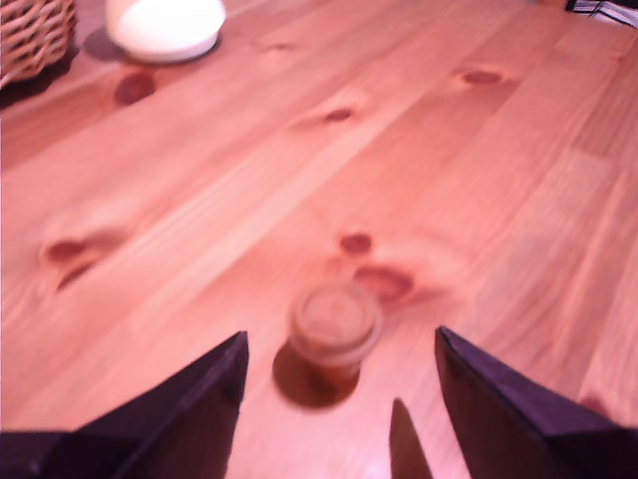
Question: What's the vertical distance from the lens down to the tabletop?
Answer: Approx. 15.6 centimeters

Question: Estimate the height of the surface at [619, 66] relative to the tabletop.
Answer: Approx. 0.0 centimeters

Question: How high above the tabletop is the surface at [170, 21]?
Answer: Approx. 2.8 centimeters

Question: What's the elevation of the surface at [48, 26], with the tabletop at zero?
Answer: Approx. 3.6 centimeters

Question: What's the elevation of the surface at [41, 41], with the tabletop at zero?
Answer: Approx. 2.9 centimeters

